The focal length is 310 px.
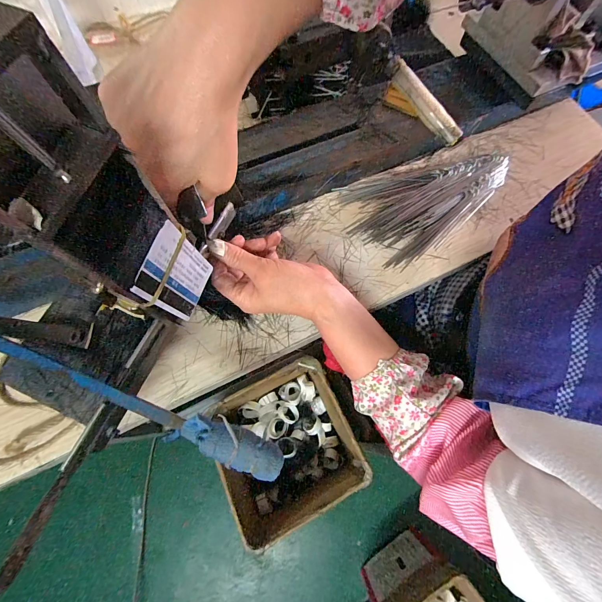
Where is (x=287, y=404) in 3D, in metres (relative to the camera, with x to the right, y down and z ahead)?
(-0.039, 0.291, 0.883)

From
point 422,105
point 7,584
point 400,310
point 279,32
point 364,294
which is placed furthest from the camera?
point 7,584

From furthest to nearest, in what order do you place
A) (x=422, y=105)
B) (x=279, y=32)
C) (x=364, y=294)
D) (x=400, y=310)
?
1. (x=400, y=310)
2. (x=364, y=294)
3. (x=422, y=105)
4. (x=279, y=32)

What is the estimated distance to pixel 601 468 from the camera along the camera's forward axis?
15.1 cm

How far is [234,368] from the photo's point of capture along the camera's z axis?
334 millimetres

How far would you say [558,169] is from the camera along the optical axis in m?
0.432

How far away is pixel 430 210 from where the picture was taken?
389 millimetres

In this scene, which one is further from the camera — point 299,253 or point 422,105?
point 299,253

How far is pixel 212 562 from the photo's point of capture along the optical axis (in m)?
0.825

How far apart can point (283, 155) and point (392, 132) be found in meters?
0.141

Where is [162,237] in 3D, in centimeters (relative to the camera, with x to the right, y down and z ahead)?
(-9.4, -4.3, 21.4)

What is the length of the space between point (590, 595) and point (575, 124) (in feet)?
1.867

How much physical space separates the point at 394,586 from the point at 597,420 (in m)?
0.804

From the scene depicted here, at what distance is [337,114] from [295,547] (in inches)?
39.39

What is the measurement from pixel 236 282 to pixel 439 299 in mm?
266

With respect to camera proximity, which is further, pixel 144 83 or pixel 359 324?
pixel 359 324

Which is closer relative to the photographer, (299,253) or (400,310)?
(299,253)

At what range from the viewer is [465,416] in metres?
0.276

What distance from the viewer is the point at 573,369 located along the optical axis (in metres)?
0.179

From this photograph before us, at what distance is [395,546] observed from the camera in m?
0.792

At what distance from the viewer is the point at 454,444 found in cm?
26.9

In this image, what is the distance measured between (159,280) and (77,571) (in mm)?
976

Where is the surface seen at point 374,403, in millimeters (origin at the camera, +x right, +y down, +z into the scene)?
(70, 97, 297)
